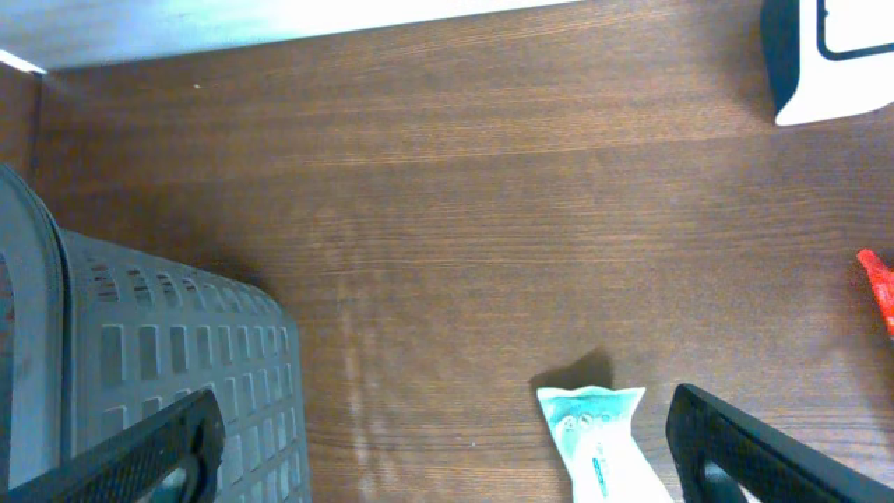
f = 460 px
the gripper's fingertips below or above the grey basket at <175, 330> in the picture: Below.
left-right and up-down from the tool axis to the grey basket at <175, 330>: Left by 15.6 centimetres, down by 8.1 centimetres.
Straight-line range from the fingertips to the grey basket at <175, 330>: 22.6 centimetres.
